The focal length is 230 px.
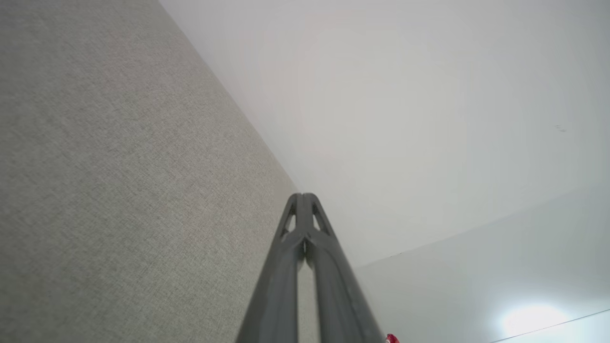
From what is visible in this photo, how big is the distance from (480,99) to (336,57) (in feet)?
1.172

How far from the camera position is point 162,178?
209 mm

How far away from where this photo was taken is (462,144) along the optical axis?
2.034 feet

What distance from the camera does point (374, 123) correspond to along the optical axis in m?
0.605

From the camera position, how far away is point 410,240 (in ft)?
2.694

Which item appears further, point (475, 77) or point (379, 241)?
point (379, 241)

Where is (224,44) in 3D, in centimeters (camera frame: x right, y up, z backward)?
(-18.6, 27.1, -53.0)

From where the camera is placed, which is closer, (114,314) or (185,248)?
(114,314)

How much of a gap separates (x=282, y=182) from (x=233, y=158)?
0.127m

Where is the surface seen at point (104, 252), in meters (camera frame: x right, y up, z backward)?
(-0.133, -0.059, -0.149)

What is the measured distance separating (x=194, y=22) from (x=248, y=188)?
0.430 metres

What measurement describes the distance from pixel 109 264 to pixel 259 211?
0.179m

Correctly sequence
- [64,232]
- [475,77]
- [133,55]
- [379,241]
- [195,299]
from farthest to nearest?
1. [379,241]
2. [475,77]
3. [133,55]
4. [195,299]
5. [64,232]

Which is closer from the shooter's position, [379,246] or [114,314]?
[114,314]

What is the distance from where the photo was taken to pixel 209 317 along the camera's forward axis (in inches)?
7.47

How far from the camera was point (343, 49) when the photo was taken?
0.521 meters

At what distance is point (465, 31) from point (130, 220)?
642 millimetres

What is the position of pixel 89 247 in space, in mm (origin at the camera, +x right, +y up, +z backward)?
(-138, -54, -144)

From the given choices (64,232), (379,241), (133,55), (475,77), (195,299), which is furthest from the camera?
(379,241)

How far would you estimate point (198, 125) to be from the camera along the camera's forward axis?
28.9cm

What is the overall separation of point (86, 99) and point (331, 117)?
0.494 meters

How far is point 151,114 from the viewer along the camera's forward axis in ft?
0.764

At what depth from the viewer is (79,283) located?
0.132 m
